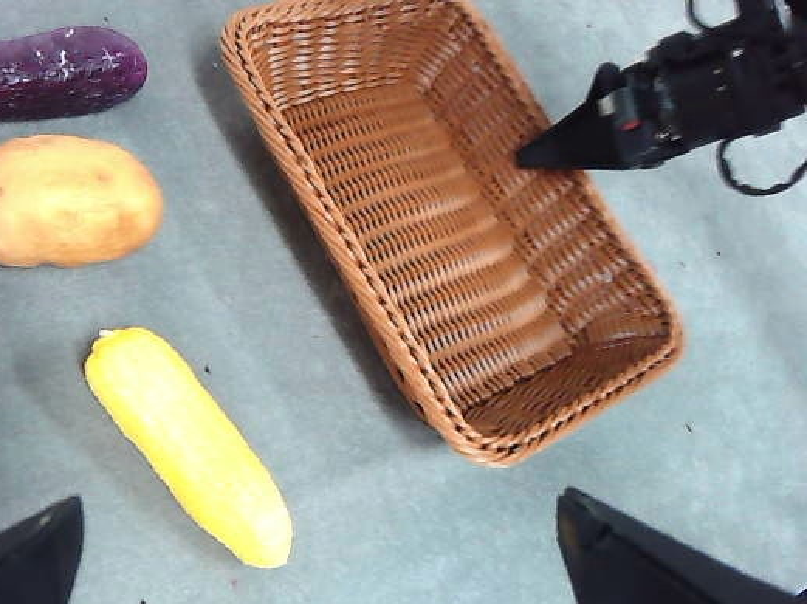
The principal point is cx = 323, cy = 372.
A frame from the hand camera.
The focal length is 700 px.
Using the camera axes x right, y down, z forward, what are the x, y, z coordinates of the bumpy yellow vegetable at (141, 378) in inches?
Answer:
(-3.2, 0.1, 12.5)
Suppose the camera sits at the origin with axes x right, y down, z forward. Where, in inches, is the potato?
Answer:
(-4.6, -3.1, 12.9)
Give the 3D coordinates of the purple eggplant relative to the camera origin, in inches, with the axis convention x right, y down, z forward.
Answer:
(-5.2, -6.4, 14.9)
